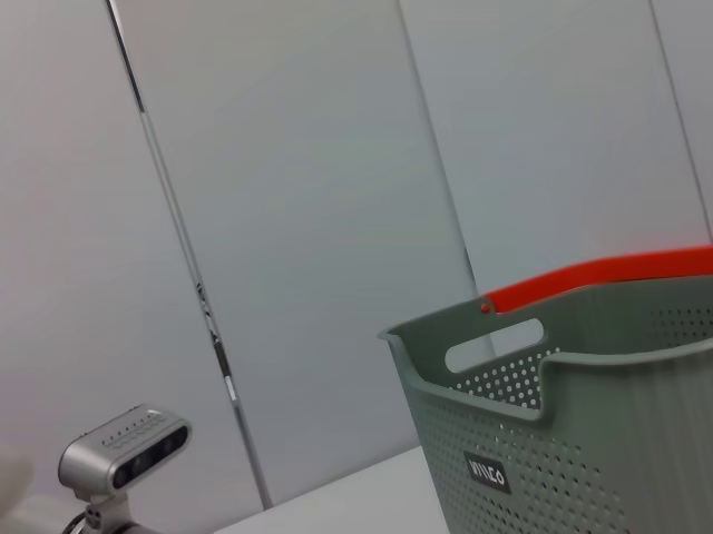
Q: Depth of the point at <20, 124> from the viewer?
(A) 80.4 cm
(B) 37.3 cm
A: A
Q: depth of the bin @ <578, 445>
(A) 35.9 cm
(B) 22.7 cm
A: A
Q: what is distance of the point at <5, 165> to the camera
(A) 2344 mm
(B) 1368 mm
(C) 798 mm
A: C
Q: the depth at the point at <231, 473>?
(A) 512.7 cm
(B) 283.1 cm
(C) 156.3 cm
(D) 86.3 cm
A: D
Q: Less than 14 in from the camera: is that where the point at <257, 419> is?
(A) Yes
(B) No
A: B
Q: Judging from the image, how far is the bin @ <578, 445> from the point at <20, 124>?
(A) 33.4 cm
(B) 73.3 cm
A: B
